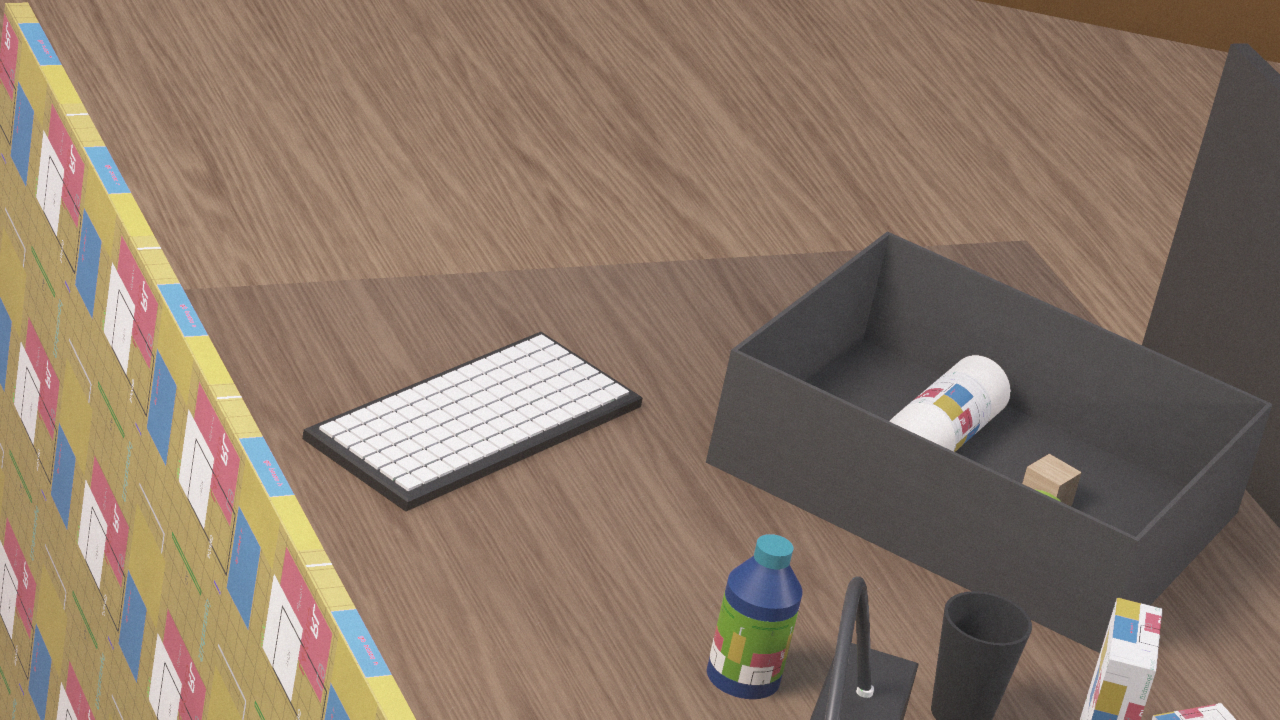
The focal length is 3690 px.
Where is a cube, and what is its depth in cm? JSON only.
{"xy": [1053, 478], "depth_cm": 330.4}
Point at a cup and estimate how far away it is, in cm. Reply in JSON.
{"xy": [977, 654], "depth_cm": 297.0}
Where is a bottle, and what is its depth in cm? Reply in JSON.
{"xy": [756, 622], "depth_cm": 296.8}
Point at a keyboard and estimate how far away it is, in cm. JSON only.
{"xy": [471, 420], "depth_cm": 325.4}
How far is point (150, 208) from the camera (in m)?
5.01
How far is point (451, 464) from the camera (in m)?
3.19
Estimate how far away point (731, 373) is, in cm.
324.4
